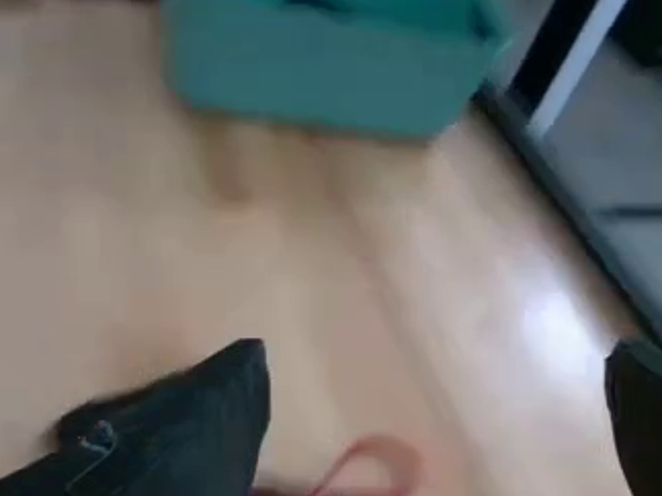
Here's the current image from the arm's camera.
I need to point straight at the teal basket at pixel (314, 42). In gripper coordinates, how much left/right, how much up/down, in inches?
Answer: Shift 1.9 in to the left and 1.6 in up.
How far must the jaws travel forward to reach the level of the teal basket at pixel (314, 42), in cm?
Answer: About 26.4 cm along the axis.
